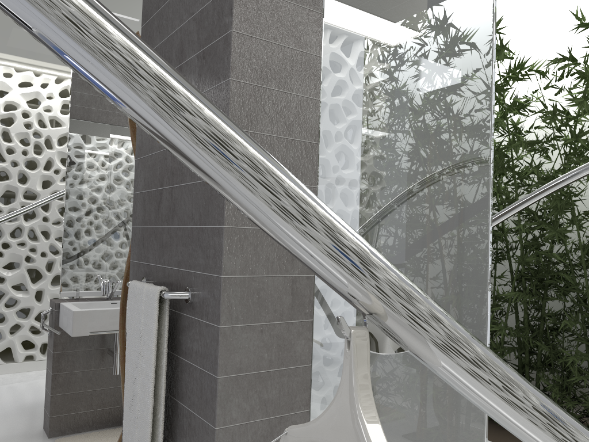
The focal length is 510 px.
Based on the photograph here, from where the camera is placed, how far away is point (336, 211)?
5.21 ft

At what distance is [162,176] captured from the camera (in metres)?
1.77

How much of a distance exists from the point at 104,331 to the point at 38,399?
1.45 metres

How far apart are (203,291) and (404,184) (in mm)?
784

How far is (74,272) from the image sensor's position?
3.41m

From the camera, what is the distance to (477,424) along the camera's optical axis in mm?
1980

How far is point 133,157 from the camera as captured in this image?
3.65 m

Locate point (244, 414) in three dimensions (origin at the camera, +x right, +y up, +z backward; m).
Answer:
(-0.14, -0.53, -1.39)

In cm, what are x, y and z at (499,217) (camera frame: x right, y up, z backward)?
(118, 2, -293)

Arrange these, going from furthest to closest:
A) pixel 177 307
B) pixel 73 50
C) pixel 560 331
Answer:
pixel 560 331
pixel 177 307
pixel 73 50

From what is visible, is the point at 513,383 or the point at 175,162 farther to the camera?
the point at 175,162

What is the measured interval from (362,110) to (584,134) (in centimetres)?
277

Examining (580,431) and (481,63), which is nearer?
(580,431)

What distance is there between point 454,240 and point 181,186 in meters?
1.02

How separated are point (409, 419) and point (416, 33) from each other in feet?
4.43

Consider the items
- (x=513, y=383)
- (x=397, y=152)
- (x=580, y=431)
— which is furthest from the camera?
(x=397, y=152)

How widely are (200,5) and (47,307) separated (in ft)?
15.5

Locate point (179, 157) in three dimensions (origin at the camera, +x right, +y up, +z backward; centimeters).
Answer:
(-10, 6, -45)

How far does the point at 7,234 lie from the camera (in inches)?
204

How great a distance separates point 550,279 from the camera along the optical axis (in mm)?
4527

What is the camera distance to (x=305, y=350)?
4.97 feet

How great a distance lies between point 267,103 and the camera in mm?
1446
